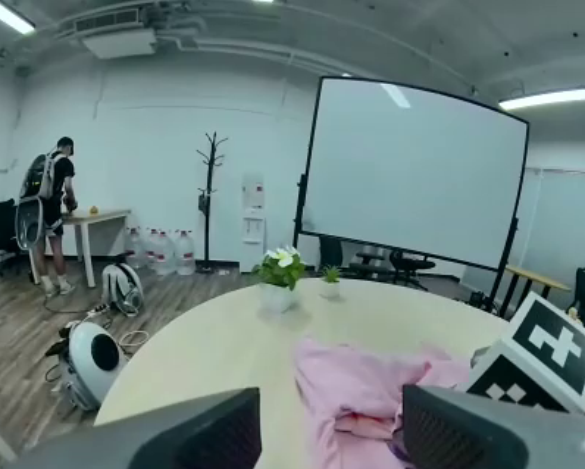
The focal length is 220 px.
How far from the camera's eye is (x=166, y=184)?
283.5 centimetres

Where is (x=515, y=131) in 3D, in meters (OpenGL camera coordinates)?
(1.158, 0.643, -0.835)

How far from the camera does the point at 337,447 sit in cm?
14.3

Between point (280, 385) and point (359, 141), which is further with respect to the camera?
point (359, 141)

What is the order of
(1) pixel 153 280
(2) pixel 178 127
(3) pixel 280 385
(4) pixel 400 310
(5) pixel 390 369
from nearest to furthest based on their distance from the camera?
1. (5) pixel 390 369
2. (3) pixel 280 385
3. (4) pixel 400 310
4. (1) pixel 153 280
5. (2) pixel 178 127

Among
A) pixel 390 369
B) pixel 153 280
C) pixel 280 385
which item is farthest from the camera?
pixel 153 280

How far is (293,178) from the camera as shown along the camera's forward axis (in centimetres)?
305.1

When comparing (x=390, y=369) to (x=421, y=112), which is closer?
(x=390, y=369)

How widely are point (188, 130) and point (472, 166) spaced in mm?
3114

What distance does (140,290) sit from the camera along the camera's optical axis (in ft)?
5.759

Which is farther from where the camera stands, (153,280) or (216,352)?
(153,280)

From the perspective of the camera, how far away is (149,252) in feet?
8.932

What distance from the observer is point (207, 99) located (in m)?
2.831

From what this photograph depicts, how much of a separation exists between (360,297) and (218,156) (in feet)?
9.302

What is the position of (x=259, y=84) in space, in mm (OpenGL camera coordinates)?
(-495, 2054, -2899)

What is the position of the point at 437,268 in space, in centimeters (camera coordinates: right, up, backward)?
(282.1, -57.9, -374.7)

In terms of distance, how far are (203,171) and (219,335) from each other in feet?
9.478

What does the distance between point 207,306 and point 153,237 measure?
2.748 m

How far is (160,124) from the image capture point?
9.093 ft

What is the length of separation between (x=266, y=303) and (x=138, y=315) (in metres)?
1.772

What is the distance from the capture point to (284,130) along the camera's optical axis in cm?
299.5

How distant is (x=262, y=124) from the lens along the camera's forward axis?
2952 mm

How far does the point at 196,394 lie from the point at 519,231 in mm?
4457
